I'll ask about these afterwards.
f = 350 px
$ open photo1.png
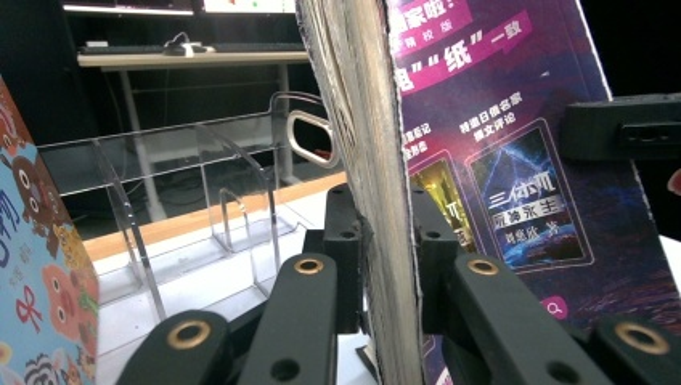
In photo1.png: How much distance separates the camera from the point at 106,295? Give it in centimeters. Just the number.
29
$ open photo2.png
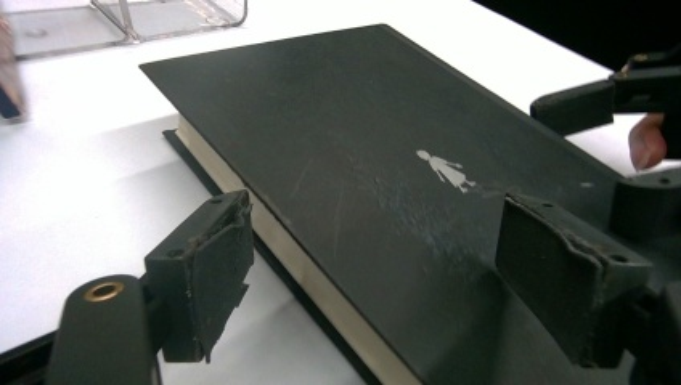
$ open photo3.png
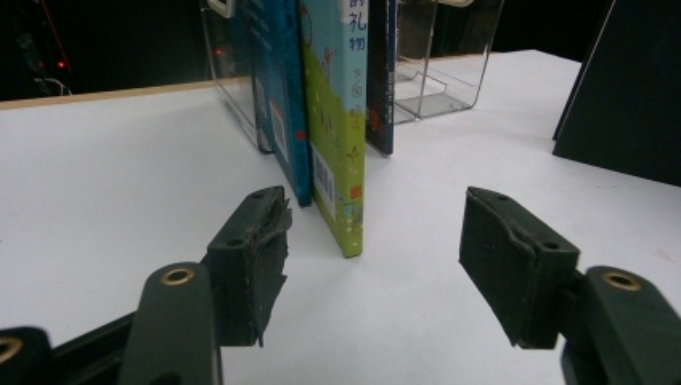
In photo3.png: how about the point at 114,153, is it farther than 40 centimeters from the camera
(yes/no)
No
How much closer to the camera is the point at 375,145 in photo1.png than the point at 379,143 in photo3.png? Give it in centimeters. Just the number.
26
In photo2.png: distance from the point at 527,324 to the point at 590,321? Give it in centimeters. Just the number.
6
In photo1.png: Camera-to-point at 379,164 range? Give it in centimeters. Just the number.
8
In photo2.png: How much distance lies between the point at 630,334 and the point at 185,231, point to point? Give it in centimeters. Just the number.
9
